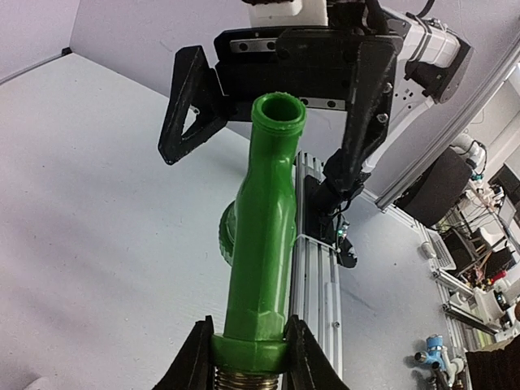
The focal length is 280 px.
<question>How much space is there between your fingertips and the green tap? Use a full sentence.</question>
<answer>The green tap sits 41 mm from the gripper's fingertips.</answer>
